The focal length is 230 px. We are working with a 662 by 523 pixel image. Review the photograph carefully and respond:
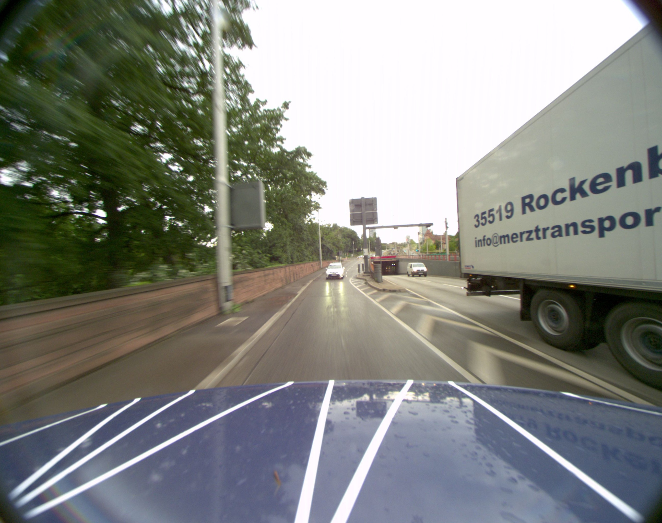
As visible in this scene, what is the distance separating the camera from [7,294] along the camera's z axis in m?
13.1

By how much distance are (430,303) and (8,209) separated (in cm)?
1296

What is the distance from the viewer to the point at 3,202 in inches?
236

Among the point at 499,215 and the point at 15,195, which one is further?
the point at 15,195

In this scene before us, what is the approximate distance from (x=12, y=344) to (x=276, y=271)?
38.6 ft

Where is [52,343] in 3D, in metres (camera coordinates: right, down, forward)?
(-3.44, 0.98, 2.86)

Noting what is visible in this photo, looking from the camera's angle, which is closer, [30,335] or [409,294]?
[30,335]

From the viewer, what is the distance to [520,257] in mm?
4516

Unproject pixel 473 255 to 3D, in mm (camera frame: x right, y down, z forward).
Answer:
(3797, -236, 6258)

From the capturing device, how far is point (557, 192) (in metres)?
3.63

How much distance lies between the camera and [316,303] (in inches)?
391

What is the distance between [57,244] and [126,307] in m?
9.53

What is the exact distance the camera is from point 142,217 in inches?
462

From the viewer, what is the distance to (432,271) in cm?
3512

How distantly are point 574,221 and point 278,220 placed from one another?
89.2ft

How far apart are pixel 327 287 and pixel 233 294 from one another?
29.1 ft

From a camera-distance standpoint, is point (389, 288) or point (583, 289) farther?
point (389, 288)

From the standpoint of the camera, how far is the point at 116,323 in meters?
3.73

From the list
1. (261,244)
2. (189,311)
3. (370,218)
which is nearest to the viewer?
(189,311)

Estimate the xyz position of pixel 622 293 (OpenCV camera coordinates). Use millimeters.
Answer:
(3484, 349, 2793)

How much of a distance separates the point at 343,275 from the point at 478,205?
62.2ft

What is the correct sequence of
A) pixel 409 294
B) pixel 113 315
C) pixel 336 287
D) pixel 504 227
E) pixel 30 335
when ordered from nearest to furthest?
pixel 30 335, pixel 113 315, pixel 504 227, pixel 409 294, pixel 336 287

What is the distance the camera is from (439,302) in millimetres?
9071
